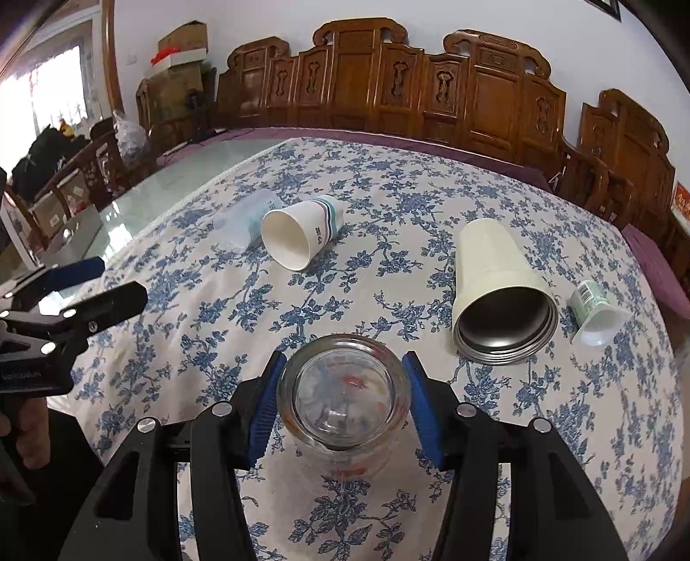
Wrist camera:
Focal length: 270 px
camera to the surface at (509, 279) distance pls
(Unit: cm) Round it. About 16cm.
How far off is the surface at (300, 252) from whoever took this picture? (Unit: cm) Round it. About 28cm.
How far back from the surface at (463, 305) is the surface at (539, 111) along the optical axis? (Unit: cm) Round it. About 60cm.
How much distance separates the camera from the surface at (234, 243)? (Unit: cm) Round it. About 33cm.
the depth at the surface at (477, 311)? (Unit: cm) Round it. About 21cm.
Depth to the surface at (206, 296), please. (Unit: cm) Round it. About 27cm.
